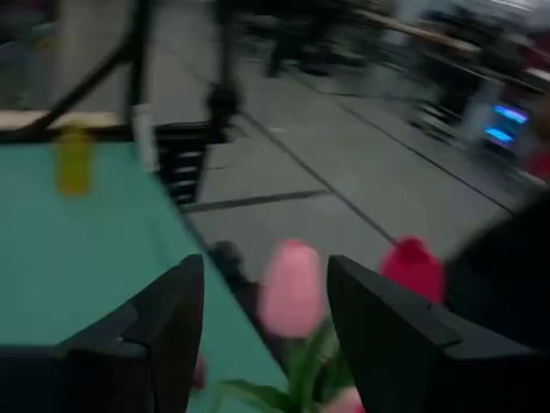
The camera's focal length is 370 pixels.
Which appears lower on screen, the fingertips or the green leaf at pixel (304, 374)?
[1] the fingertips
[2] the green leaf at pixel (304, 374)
[2]
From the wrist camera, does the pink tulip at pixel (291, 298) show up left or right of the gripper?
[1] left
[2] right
[2]
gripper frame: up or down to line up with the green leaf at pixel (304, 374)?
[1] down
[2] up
[1]
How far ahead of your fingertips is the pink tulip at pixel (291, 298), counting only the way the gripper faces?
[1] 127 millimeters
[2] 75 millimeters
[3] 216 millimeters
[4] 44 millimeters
[4]
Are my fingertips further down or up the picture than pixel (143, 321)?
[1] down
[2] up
[2]
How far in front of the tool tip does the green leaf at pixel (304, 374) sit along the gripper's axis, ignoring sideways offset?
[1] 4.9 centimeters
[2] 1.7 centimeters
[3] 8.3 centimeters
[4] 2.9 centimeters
[1]
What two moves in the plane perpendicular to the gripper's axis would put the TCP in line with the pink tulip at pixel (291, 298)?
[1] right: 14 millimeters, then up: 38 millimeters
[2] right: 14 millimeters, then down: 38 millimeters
[2]
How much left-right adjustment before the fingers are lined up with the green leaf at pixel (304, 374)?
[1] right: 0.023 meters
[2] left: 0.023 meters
[1]
